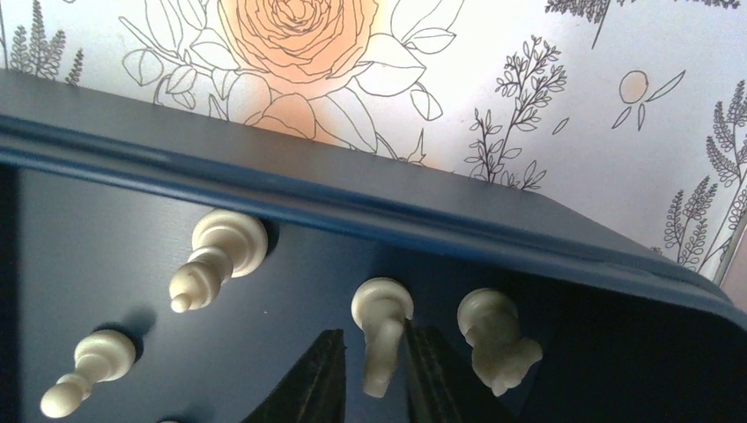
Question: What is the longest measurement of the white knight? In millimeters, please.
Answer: 29 millimeters

